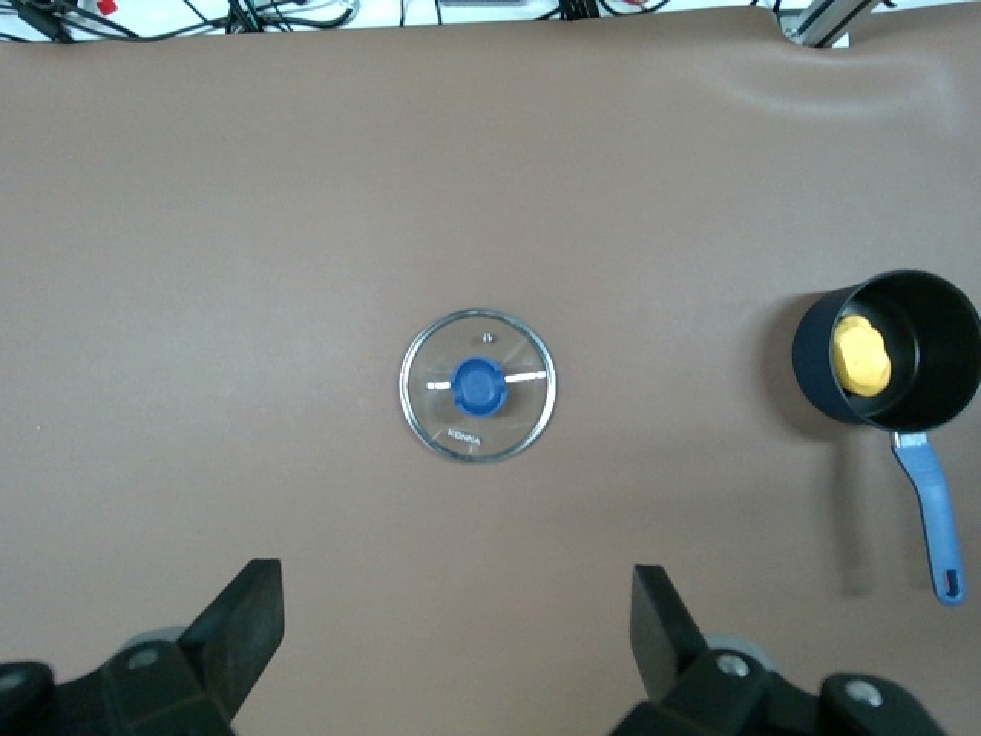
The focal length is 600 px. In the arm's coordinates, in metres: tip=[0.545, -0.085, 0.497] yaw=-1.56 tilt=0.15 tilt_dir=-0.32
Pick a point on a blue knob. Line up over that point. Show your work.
Blue knob: at (479, 384)
Going straight down, the gripper lands at: (465, 455)
Error right in the picture: about 0.015 m
Error up in the picture: about 0.078 m
Picture right, in the arm's axes = (cos(yaw), sin(yaw)) = (cos(-1.56), sin(-1.56)) = (0.011, -1.000)
Picture up, in the arm's axes = (-sin(yaw), cos(yaw)) = (1.000, 0.011)
Move = error right * picture right + error up * picture up = 0.015 * (0.011, -1.000) + 0.078 * (1.000, 0.011) = (0.078, -0.014) m
Goal = tip + move = (0.545, -0.085) + (0.078, -0.014) = (0.623, -0.099) m
Length of the move = sqrt(0.078^2 + (-0.014)^2) = 0.079 m
Already lined up (within 0.02 m)? 0.079 >= 0.02, so no
